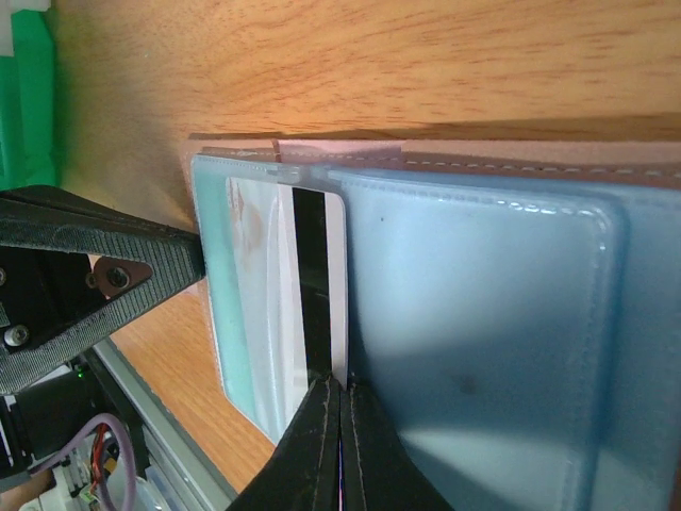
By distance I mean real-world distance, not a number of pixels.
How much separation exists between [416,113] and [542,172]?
26mm

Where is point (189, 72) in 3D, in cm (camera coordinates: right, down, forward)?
(-4.8, -5.9, 13.6)

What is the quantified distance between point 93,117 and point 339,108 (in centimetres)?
19.7

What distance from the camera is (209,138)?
13.8cm

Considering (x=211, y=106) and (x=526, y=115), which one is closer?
(x=526, y=115)

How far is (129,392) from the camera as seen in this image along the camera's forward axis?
338 millimetres

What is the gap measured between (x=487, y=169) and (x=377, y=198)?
0.020m

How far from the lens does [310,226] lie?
90mm

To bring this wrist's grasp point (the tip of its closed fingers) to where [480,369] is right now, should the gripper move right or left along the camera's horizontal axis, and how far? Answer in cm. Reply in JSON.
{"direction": "right", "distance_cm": 2.4}

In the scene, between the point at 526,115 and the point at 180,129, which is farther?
the point at 180,129

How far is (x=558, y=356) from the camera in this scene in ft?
0.201

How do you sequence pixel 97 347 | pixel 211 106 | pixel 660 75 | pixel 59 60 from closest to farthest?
1. pixel 660 75
2. pixel 211 106
3. pixel 59 60
4. pixel 97 347

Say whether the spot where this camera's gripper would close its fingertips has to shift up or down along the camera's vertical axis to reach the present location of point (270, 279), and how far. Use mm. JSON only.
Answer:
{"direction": "up", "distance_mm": 27}

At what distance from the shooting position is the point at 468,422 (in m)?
0.076

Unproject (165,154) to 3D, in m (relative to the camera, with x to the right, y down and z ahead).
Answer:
(-0.069, -0.039, 0.167)

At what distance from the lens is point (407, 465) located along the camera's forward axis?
5.7 centimetres

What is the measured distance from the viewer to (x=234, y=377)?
5.75 inches

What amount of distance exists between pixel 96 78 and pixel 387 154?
19.1cm

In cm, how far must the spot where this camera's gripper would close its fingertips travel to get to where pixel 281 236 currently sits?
4.0

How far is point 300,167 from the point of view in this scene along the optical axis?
0.094m

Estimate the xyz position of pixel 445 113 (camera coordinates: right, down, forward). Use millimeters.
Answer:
(19, -24, 73)

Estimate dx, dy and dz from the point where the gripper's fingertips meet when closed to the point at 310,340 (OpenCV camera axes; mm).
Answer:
(-7, -13, 5)

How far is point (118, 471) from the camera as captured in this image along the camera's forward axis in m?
0.351

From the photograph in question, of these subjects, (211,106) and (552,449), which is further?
(211,106)

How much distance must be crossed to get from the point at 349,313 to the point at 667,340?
0.178 feet

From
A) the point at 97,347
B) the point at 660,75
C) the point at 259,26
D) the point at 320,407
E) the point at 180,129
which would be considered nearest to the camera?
the point at 660,75

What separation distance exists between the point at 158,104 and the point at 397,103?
0.118 metres
